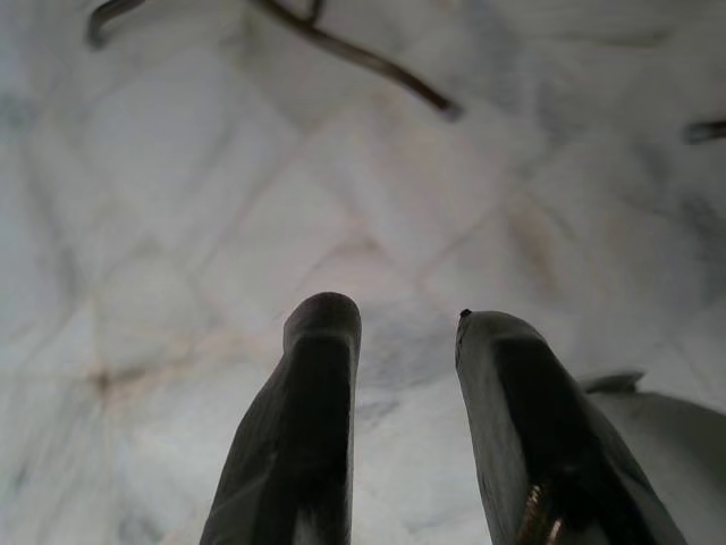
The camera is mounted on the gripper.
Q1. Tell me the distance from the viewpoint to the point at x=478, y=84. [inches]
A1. about 29.2 in

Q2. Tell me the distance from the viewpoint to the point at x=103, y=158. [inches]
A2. about 31.0 in

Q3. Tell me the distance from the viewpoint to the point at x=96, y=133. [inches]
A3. about 31.2 in

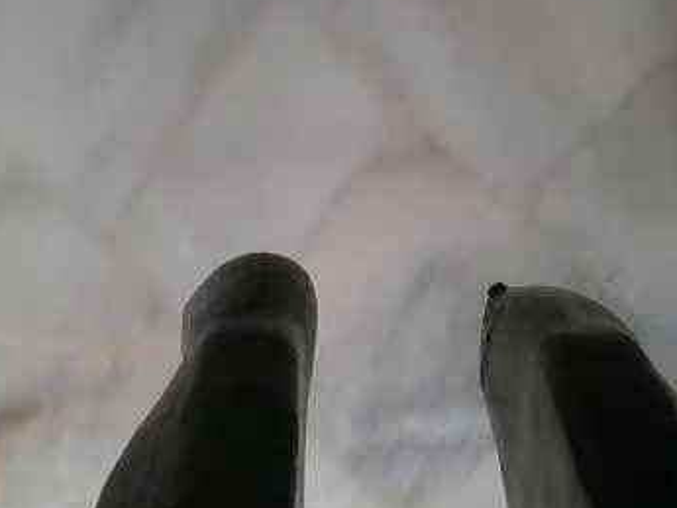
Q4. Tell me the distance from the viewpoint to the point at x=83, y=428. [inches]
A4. about 26.8 in

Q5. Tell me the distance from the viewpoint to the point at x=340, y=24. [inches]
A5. about 25.1 in

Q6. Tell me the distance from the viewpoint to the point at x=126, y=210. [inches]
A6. about 26.5 in

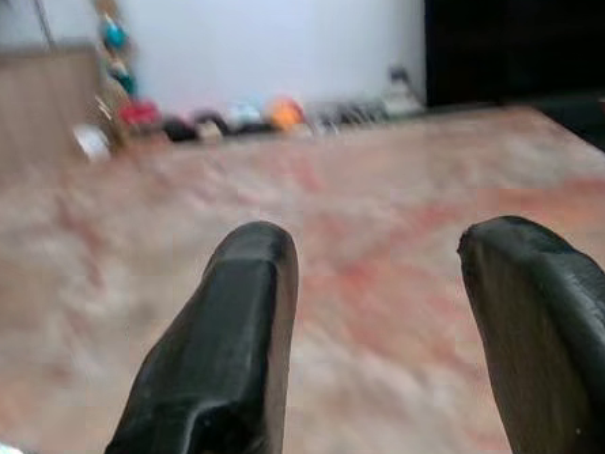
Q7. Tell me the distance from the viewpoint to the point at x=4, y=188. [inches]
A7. about 33.4 in

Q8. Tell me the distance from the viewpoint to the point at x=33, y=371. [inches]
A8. about 15.1 in

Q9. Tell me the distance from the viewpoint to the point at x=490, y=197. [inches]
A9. about 22.6 in

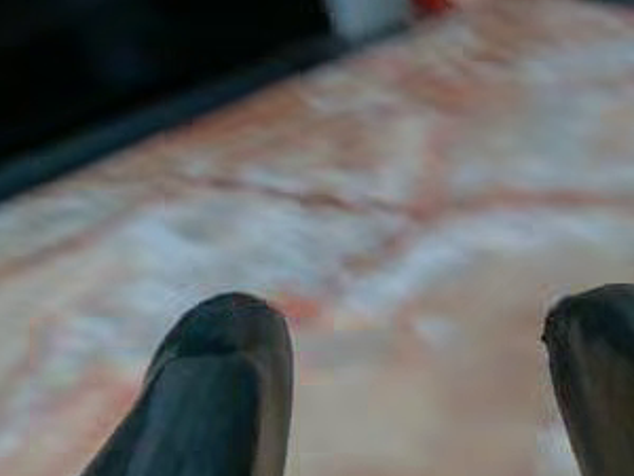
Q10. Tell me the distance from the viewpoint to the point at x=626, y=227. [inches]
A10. about 16.0 in

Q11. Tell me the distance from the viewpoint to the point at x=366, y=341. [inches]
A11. about 15.0 in

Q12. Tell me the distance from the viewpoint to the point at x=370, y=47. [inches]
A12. about 32.0 in

